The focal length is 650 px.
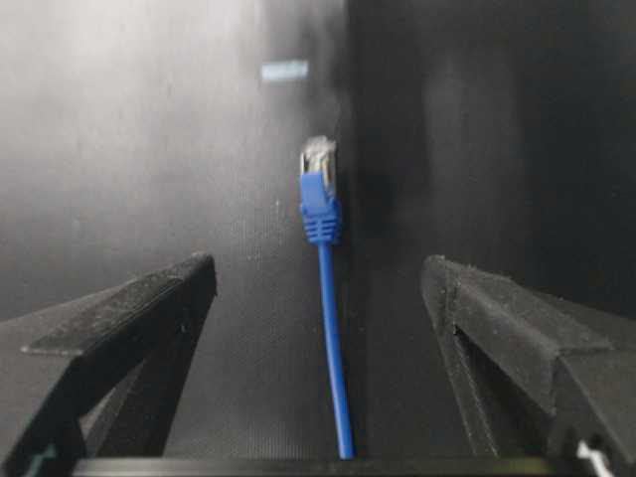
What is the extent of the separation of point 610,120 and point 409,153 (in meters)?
0.070

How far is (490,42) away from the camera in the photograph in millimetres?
236

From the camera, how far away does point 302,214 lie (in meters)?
0.211

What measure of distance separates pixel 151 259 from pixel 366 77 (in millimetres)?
102

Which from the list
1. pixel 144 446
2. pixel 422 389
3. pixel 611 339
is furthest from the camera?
pixel 422 389

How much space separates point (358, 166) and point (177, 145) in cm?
6.7

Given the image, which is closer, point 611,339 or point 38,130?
point 611,339

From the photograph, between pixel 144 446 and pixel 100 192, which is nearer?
pixel 144 446

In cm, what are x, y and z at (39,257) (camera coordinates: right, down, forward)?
(-9.9, 0.4, 23.2)

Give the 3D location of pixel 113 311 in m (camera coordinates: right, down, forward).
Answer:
(-0.033, 0.011, 0.107)

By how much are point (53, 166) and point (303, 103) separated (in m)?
0.096

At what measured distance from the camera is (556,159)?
222 mm

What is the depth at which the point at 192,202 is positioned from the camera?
0.759 ft

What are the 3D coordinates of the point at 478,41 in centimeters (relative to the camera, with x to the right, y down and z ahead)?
(6.0, -7.6, 23.7)

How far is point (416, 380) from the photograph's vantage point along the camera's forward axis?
206 millimetres

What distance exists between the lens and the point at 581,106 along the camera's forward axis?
0.226 metres

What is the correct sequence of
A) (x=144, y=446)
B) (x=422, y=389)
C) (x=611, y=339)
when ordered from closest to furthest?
1. (x=611, y=339)
2. (x=144, y=446)
3. (x=422, y=389)

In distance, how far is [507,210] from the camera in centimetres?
22.0

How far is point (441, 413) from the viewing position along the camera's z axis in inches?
8.01

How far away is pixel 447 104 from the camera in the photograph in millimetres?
232

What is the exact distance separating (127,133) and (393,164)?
0.326 feet

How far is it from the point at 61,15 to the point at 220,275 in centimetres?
12.9
